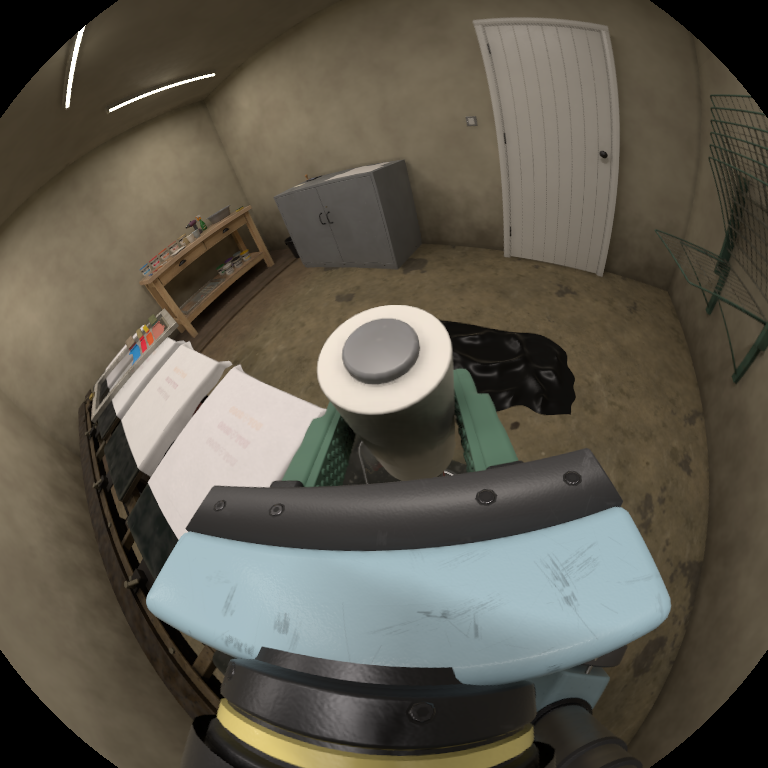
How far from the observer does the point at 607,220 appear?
136.8 cm

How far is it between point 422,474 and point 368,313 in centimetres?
9.4

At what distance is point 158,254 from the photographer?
7.337 feet

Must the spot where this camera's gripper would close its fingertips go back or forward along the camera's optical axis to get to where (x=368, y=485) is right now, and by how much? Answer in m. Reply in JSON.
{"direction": "back", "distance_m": 0.086}

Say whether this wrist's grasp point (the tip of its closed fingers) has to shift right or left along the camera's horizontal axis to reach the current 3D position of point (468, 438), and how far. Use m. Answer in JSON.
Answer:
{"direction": "right", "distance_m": 0.019}

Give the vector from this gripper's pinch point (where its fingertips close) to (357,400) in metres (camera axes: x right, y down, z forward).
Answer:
(-0.019, 0.000, -0.058)

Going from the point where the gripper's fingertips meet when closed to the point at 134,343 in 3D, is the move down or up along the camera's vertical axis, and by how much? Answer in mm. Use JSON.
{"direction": "up", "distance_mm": 227}

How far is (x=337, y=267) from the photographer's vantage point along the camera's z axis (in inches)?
105.16

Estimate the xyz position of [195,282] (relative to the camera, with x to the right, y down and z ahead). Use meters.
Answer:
(-2.428, -1.308, 2.896)

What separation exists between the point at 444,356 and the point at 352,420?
40 millimetres

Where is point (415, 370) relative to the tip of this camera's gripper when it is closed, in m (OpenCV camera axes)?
(0.000, -0.010, -0.057)

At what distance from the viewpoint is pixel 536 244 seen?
1898 mm

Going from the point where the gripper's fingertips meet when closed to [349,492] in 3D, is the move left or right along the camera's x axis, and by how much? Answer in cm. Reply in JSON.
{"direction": "left", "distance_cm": 1.9}

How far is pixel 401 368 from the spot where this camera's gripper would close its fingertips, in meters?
0.060

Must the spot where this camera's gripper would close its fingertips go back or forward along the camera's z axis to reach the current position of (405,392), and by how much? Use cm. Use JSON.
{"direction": "back", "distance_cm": 6.1}

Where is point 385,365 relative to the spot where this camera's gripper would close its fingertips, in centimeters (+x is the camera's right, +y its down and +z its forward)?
(-1.0, -1.2, -5.8)

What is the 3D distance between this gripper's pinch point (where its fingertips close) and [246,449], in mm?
469

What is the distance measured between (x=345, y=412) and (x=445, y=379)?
0.119ft

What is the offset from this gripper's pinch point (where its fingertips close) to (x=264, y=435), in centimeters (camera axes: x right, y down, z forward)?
(-24.6, 9.6, 36.3)

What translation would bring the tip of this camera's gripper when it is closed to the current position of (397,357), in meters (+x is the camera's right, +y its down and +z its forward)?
(-0.006, -0.015, -0.057)
